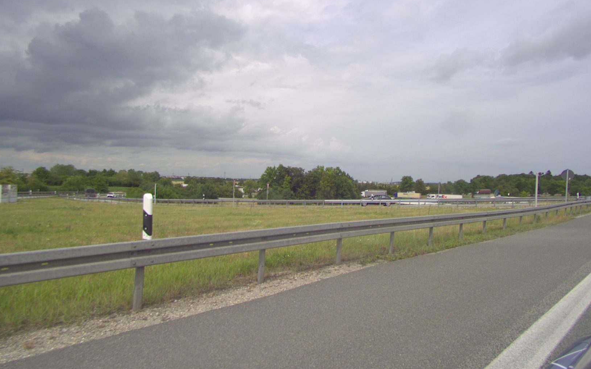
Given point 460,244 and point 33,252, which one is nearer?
point 33,252

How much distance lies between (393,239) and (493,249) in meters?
2.35

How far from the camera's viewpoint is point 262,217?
736 inches

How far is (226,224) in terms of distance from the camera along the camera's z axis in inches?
553

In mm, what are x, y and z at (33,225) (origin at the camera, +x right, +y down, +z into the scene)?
(-9256, 1393, 12124)

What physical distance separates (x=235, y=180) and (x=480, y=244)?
3251cm

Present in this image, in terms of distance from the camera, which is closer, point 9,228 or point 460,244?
point 460,244

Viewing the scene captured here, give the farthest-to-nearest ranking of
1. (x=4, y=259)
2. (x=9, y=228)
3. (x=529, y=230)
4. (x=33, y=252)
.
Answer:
(x=529, y=230)
(x=9, y=228)
(x=33, y=252)
(x=4, y=259)

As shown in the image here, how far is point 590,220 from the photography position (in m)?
17.7

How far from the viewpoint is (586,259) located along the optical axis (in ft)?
26.0

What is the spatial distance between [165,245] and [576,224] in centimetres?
1673

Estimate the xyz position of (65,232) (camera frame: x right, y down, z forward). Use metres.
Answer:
(-7.56, 1.51, 11.36)

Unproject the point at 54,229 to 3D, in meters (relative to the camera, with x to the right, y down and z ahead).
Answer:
(-8.05, 1.44, 11.55)

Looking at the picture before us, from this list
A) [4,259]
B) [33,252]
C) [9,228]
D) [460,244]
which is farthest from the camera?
[9,228]

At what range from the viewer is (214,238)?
1081 centimetres

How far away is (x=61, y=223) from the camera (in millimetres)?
13253

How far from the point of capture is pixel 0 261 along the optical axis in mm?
7001

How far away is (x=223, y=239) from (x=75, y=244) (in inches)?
154

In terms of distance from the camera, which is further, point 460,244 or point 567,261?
point 460,244

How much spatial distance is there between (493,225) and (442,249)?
6.48 meters

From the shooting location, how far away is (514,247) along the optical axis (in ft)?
30.9

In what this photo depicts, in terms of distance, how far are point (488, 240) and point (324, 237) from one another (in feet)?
22.5

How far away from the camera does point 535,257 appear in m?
8.07
